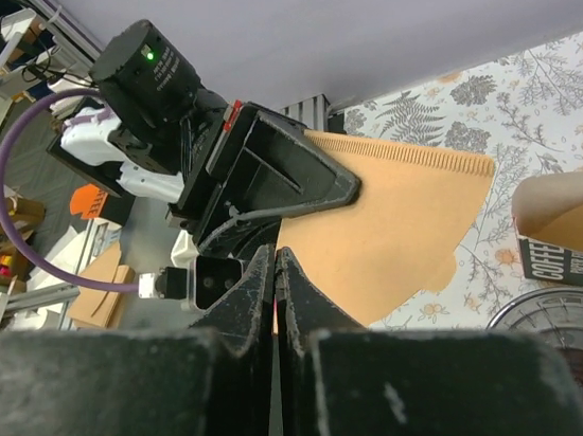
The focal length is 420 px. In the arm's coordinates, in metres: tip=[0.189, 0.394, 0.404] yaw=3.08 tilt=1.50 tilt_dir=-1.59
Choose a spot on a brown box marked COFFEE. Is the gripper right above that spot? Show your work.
Brown box marked COFFEE: at (563, 232)
Going straight down, the gripper lands at: (446, 408)
Gap right in the picture ~ 0.152 m
Gap up in the picture ~ 0.136 m
Picture right, in the arm's axes = (cos(yaw), sin(yaw)) = (cos(3.08), sin(3.08)) = (-0.998, 0.062)
Picture up, in the arm's axes = (-sin(yaw), cos(yaw)) = (-0.062, -0.998)
Move = gap right * picture right + gap up * picture up = 0.152 * (-0.998, 0.062) + 0.136 * (-0.062, -0.998) = (-0.160, -0.126) m
Target = tip + move = (0.189, 0.394) + (-0.160, -0.126) = (0.029, 0.268) m
Length of the move = sqrt((-0.160)**2 + (-0.126)**2) = 0.204 m
Lined up (within 0.02 m)? 0.204 >= 0.02, so no
